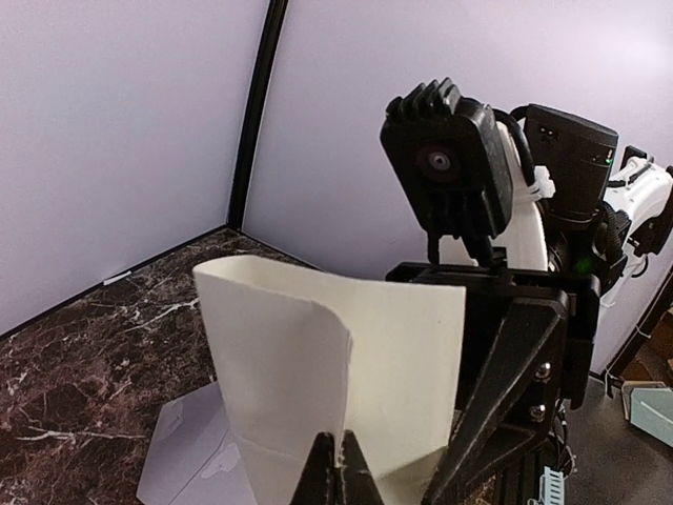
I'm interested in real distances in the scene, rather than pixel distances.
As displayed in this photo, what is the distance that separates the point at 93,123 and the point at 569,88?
815mm

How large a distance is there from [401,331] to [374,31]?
28.57 inches

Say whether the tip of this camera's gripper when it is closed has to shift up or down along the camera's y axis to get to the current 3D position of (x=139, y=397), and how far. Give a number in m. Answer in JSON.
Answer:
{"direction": "down", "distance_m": 0.132}

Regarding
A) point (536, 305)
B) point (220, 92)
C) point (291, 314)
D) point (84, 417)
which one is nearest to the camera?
point (291, 314)

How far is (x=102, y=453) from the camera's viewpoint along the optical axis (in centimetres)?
31.3

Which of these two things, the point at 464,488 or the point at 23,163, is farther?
the point at 23,163

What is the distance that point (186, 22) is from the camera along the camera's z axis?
1.702 feet

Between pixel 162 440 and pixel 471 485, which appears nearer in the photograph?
pixel 471 485

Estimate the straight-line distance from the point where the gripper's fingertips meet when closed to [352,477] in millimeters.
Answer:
25

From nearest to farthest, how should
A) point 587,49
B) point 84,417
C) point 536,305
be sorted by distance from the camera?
point 536,305 → point 84,417 → point 587,49

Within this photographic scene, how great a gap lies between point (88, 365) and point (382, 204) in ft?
2.05

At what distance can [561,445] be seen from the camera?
0.46m

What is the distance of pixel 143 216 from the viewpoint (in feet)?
2.09

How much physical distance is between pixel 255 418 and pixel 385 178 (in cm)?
68.6

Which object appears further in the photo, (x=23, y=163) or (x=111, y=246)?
(x=111, y=246)

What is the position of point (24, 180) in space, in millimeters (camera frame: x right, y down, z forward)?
(-429, -104, 377)

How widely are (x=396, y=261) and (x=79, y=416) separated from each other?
664mm

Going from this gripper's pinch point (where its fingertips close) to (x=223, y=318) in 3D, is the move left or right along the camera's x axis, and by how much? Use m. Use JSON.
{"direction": "left", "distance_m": 0.030}

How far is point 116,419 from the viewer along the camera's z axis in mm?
359

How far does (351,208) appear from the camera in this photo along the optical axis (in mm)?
794

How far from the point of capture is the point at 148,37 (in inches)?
18.41

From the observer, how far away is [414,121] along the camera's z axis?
0.359 feet

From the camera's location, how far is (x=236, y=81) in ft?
2.35

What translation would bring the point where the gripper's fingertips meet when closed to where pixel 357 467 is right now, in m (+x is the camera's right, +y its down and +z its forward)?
(0.004, -0.006, -0.021)

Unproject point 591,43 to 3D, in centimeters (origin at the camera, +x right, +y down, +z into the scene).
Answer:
(48.2, -38.5, 45.8)

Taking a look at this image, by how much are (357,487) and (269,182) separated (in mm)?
846

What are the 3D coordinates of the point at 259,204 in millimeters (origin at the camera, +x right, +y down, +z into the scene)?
(-175, -126, 902)
